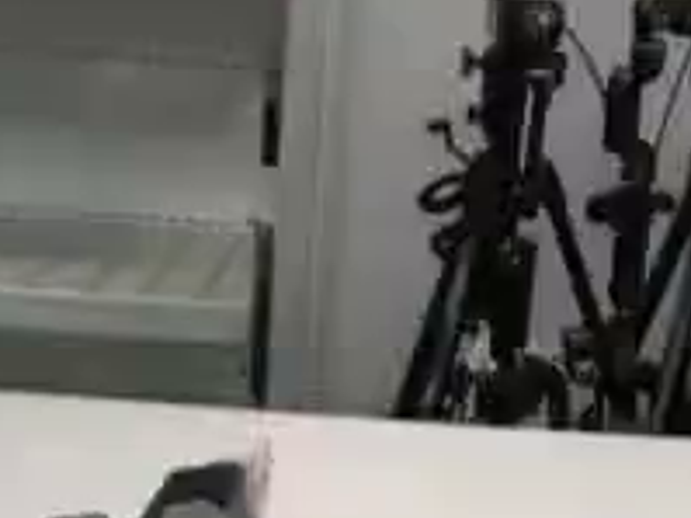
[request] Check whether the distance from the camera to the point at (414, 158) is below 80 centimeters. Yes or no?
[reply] No
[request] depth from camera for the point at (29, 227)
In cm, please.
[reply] About 146.6 centimeters.
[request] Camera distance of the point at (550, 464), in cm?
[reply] Close to 63.5 centimeters.
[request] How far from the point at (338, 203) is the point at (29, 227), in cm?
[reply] roughly 41.9 centimeters
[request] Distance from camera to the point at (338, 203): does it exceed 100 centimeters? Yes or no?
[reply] Yes
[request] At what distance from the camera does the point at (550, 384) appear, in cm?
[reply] Its depth is about 123.2 centimeters.
